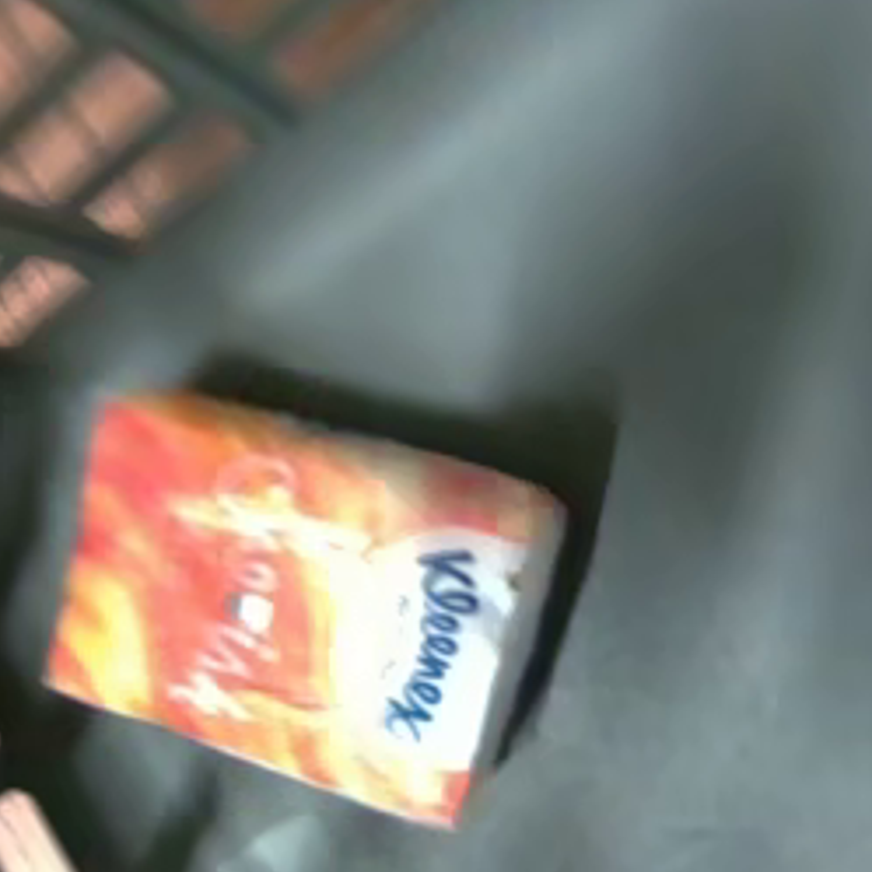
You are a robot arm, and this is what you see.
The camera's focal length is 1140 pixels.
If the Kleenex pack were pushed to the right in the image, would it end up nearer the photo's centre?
yes
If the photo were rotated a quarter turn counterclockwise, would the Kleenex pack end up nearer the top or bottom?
bottom
